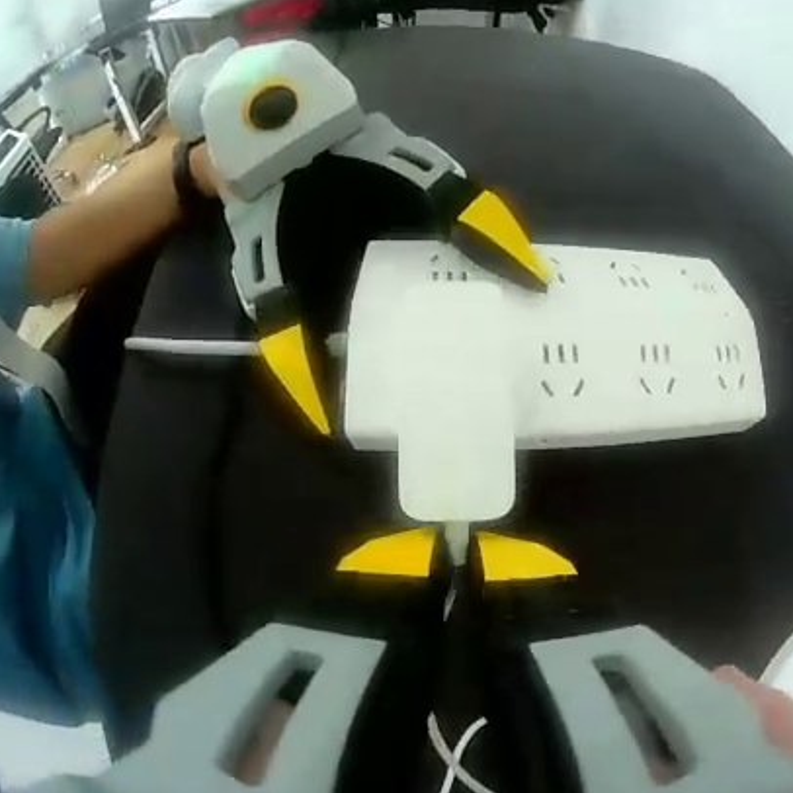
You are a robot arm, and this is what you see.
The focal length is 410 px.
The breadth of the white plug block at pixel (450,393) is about 3.1 cm.
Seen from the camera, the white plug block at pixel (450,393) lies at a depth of 10.9 cm.
